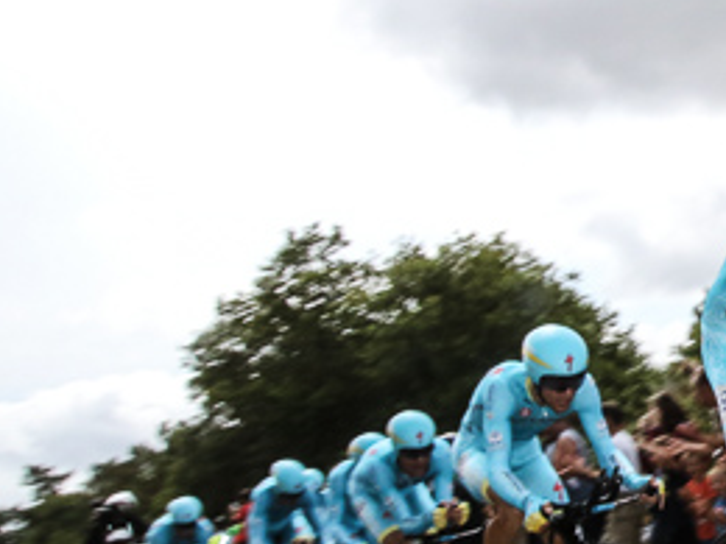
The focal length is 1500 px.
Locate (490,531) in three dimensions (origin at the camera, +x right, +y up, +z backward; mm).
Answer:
(672, -1371, -7891)

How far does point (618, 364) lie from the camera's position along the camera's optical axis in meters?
61.4

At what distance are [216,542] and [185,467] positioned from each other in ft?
148

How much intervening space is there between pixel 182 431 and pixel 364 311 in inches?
371

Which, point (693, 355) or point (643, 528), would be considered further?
point (693, 355)

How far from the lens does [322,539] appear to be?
13.4 m

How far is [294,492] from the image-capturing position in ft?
46.3

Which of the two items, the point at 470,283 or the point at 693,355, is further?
the point at 470,283

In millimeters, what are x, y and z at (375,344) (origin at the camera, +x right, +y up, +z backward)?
(500, -2734, -56559)

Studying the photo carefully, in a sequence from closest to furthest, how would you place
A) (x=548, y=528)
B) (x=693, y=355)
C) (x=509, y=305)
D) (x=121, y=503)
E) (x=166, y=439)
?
1. (x=548, y=528)
2. (x=121, y=503)
3. (x=693, y=355)
4. (x=509, y=305)
5. (x=166, y=439)

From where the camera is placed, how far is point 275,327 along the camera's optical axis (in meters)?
60.3

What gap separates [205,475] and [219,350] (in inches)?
204

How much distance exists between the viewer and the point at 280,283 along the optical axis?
61055 mm

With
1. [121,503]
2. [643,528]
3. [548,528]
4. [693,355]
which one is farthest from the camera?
[693,355]

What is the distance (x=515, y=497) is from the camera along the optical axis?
723 cm

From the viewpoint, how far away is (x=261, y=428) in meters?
57.9

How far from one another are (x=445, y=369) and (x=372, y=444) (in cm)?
4470

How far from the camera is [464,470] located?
28.7 ft

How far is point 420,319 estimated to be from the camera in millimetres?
56858

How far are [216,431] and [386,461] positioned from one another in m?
49.3

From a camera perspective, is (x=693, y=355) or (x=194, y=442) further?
(x=194, y=442)

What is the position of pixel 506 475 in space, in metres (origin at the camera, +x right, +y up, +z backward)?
(0.72, -1.01, -7.42)

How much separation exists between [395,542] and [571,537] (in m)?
3.51
